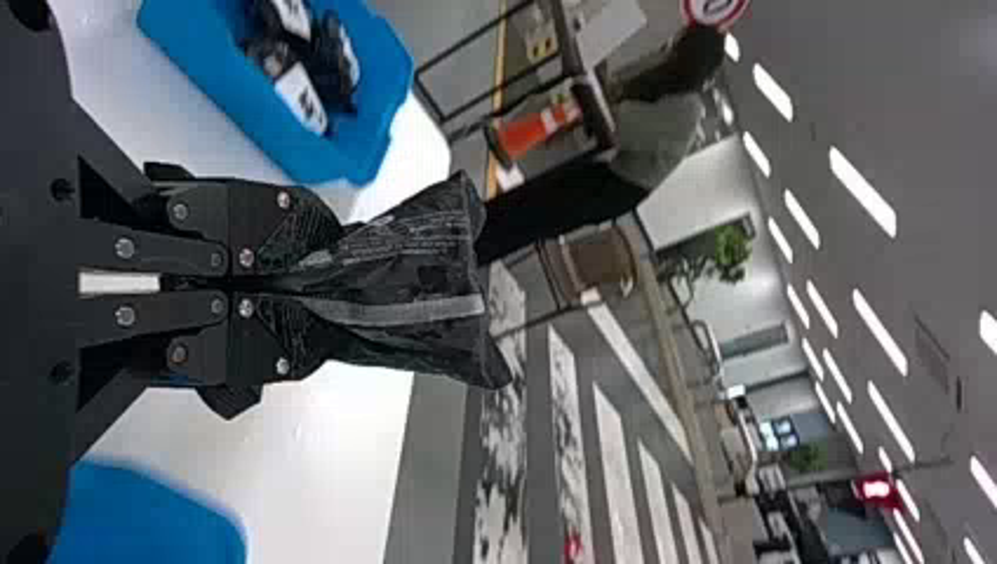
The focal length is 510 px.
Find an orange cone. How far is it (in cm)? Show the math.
Pixel: (518, 135)
Endpoints: (492, 152), (561, 103)
Size in pixels = sqrt((561 - 492)**2 + (152 - 103)**2) = 85 px
Real size ~ 51.6 cm
Distance = focal length * real size / size in pixels = 510 * 51.6 / 85 = 309.6 cm
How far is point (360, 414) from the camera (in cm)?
47.0
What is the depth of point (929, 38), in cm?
290.3
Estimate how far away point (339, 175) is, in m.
0.47
